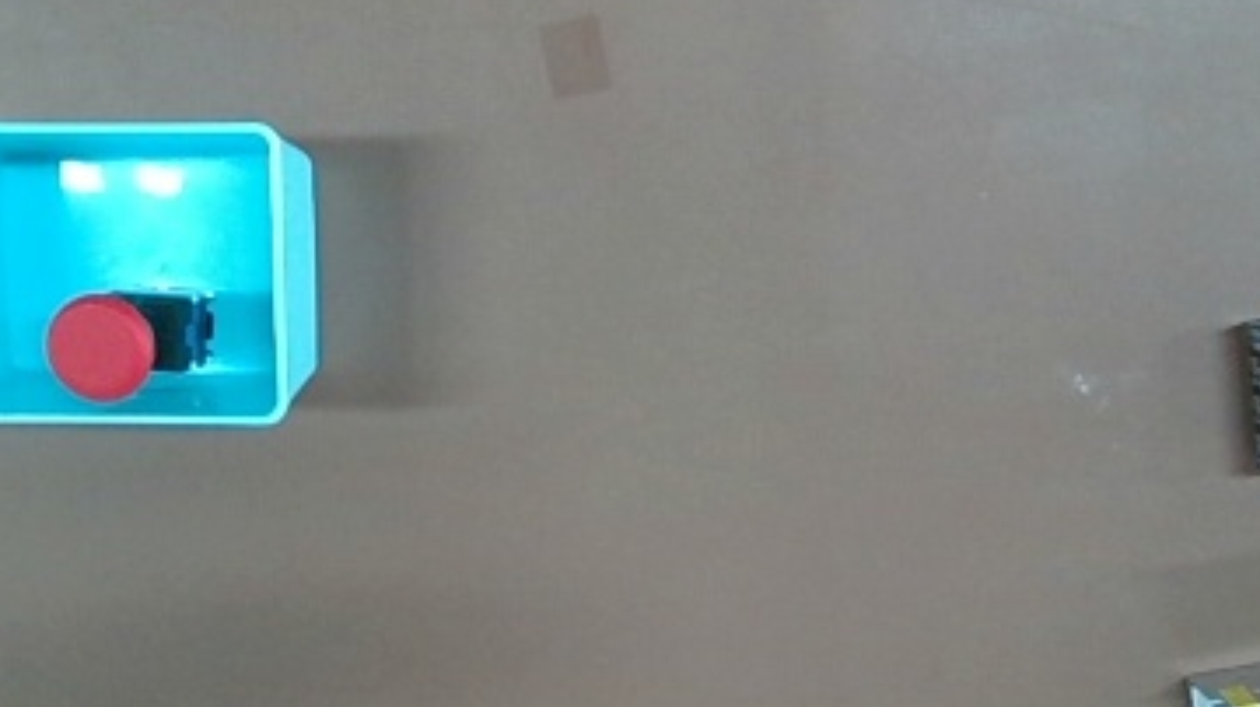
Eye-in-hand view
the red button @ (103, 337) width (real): 0.037 m.
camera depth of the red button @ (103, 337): 0.479 m.
